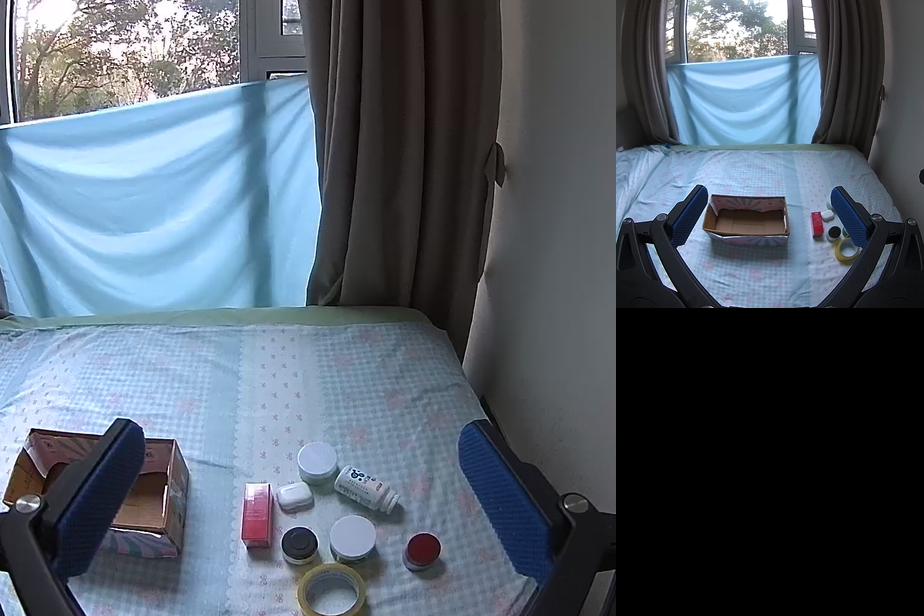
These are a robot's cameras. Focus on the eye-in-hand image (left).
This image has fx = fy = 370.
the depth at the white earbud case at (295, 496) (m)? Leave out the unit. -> 0.570
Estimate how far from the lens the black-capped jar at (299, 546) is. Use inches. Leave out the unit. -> 18.6
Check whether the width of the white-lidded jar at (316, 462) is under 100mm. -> Yes.
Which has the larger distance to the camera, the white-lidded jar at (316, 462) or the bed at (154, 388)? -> bed
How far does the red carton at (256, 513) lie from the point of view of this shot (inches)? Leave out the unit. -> 20.5
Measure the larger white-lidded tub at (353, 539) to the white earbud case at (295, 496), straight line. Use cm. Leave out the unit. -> 13.4
